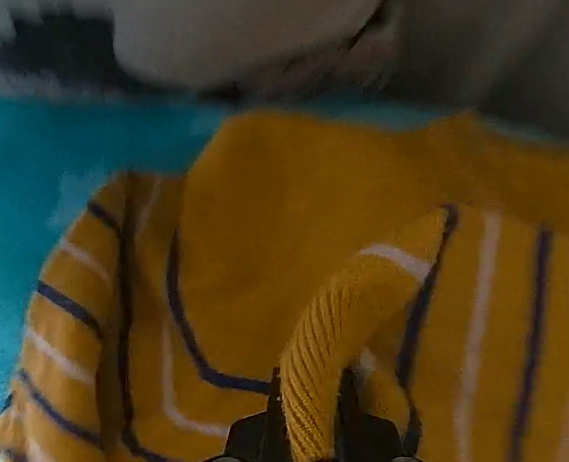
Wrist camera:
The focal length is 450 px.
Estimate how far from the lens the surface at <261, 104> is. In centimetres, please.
24.9
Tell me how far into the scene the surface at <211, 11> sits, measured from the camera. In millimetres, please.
173
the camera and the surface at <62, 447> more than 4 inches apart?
yes
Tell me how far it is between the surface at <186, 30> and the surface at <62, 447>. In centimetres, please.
18.7
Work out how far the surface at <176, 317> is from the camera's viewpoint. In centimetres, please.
18.8
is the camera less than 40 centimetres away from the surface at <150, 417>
yes
